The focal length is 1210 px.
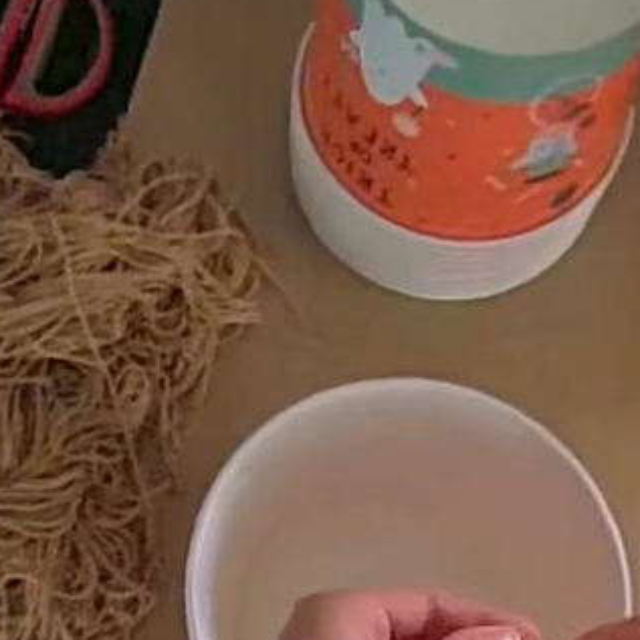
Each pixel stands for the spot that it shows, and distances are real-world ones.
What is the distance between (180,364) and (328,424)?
0.476ft

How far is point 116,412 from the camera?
563 millimetres

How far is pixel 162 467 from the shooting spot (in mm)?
595

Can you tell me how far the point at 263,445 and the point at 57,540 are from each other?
128mm

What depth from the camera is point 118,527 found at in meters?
0.554

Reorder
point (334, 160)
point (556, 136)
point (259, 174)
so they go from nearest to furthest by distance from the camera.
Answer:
point (556, 136)
point (334, 160)
point (259, 174)

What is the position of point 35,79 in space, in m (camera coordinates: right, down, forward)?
(-0.156, -0.131, 0.661)

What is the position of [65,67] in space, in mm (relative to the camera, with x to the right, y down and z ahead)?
(-140, -139, 667)

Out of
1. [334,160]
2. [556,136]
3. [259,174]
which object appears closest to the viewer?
[556,136]

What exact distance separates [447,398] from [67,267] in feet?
0.618

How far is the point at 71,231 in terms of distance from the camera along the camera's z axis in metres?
0.560

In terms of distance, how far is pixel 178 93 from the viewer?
0.663m

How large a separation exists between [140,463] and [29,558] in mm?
75

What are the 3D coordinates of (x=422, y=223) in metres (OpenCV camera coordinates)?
(0.047, -0.044, 0.565)

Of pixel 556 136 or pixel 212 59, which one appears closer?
pixel 556 136

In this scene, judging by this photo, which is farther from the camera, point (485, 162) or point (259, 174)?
point (259, 174)

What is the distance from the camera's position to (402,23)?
47.1 cm

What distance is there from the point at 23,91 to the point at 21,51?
0.027 metres

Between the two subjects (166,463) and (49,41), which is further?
(49,41)

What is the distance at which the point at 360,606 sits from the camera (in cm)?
40.4

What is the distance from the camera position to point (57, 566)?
1.751 feet

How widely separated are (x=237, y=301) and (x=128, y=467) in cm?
10.2

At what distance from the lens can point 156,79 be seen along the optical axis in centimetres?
66.6
